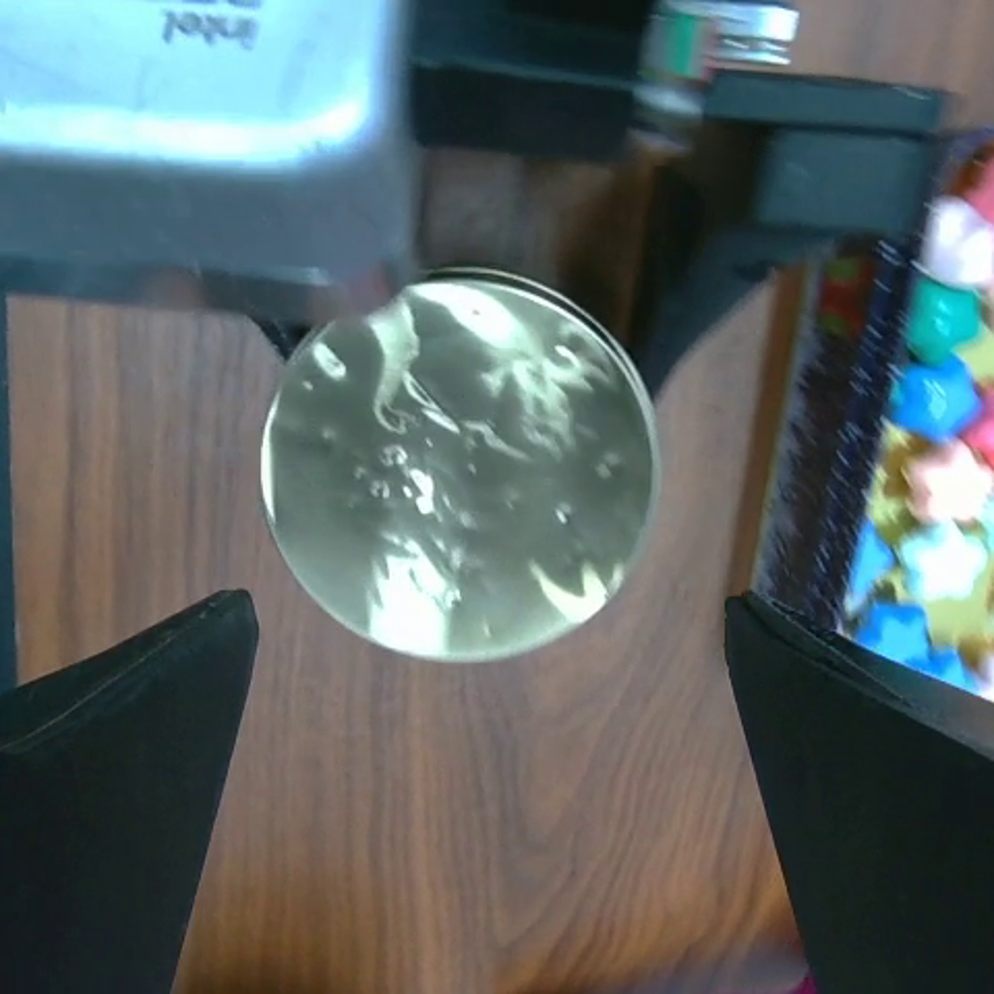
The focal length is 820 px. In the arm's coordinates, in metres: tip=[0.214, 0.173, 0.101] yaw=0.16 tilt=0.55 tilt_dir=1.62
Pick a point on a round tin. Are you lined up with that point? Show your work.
Round tin: pixel (460, 454)
Spot straight below the gripper: (478, 555)
Gap right in the image ≈ -0.004 m
Gap up in the image ≈ 0.022 m
Image right, in the arm's axes = (cos(yaw), sin(yaw)) = (cos(0.16), sin(0.16)) = (0.987, 0.159)
Image up, in the arm's axes = (-sin(yaw), cos(yaw)) = (-0.159, 0.987)
Move = gap right * image right + gap up * image up = -0.004 * (0.987, 0.159) + 0.022 * (-0.159, 0.987) = (-0.007, 0.021) m
New position = tip + move = (0.214, 0.173) + (-0.007, 0.021) = (0.207, 0.194) m
Distance to move = sqrt((-0.007)^2 + 0.021^2) = 0.022 m
Lined up (within 0.02 m)? 0.022 >= 0.02, so no
